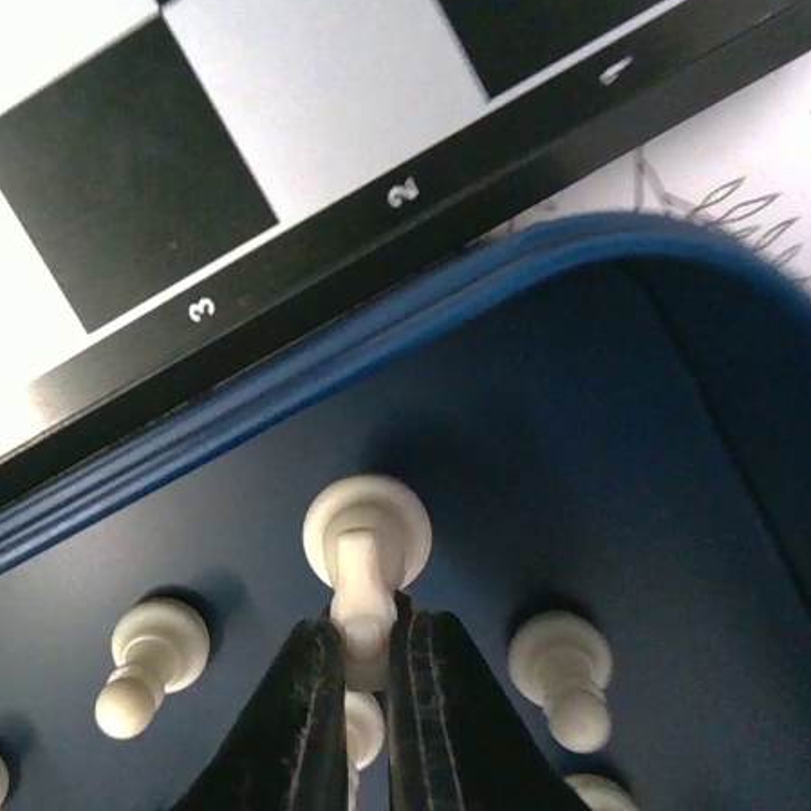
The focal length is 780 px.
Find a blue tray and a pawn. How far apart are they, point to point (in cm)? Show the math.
Blue tray: pixel (602, 387), depth ≈ 12.0 cm
Pawn: pixel (161, 643), depth ≈ 12.2 cm
Offset across the image ≈ 8.0 cm
Depth offset = 12.2 − 12.0 = 0.2 cm
Total distance = √(offset across the image² + depth offset²) = √(8.0² + 0.2²) = 8.0 cm
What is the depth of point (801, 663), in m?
0.13
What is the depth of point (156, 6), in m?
0.10
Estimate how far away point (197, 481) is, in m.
0.13
